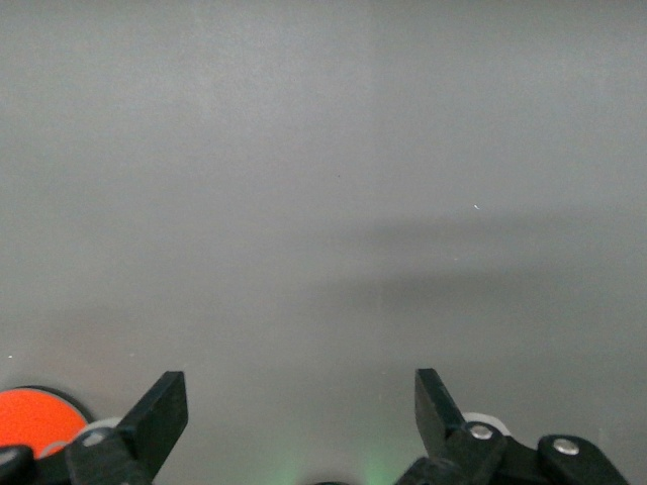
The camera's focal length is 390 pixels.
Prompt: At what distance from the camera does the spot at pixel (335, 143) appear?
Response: ~19.9 in

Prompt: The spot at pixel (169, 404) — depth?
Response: ~5.3 in

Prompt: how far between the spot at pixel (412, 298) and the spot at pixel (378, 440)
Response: ~9.9 in

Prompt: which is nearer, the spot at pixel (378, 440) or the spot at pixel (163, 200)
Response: The spot at pixel (163, 200)

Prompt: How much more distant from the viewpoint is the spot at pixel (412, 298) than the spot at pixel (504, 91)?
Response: ~2.9 in

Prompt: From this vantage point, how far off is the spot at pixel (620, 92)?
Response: ~19.4 in

